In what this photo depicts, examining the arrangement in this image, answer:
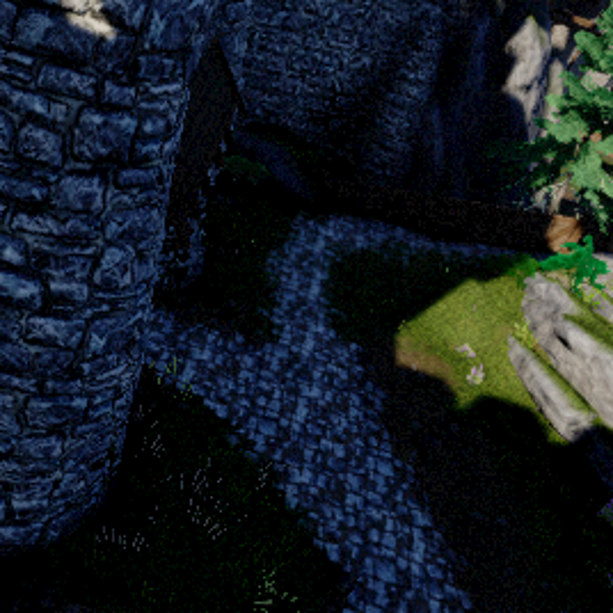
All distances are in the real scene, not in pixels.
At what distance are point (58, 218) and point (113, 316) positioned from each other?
1.67m

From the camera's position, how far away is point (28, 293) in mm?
8960

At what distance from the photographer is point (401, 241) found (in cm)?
2571

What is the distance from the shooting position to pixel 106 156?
852 centimetres

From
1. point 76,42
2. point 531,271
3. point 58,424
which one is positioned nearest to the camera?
point 76,42

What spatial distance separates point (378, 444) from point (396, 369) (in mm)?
3291

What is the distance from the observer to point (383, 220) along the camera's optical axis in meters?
27.2

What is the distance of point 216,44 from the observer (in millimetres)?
14830

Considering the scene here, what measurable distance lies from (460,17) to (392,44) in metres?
2.65

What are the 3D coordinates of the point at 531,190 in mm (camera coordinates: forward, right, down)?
(32221, 9012, -4667)

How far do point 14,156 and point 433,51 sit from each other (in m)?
21.5

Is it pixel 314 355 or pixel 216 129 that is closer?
pixel 216 129

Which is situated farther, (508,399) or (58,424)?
(508,399)

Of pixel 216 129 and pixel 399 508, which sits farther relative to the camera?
pixel 399 508

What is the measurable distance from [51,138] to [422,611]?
10.8 metres

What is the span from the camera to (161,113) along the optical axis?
28.4 feet

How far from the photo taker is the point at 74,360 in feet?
32.1

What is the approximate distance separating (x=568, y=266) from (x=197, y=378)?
12.1 metres

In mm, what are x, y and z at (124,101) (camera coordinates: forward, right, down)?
(8239, -2101, -2316)

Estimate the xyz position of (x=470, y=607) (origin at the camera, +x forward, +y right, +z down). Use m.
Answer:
(14.50, 3.08, 5.86)

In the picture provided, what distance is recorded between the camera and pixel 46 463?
10764 mm

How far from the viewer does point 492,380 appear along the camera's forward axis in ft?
68.7

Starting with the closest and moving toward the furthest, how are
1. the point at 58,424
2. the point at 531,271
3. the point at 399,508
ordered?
the point at 58,424
the point at 399,508
the point at 531,271
